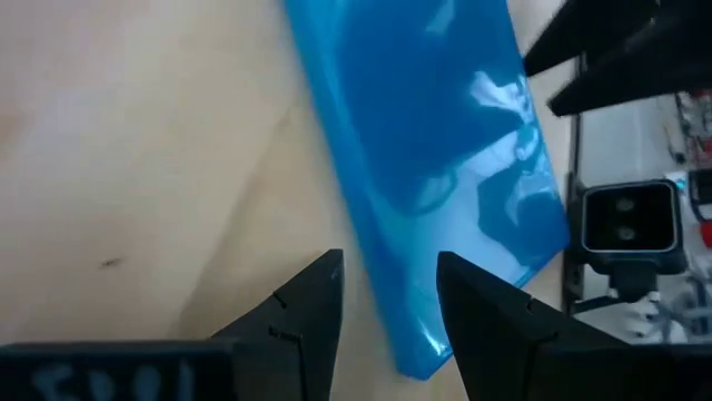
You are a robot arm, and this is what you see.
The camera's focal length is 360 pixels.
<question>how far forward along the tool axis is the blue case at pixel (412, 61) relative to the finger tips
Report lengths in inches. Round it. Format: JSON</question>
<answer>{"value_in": 2}</answer>
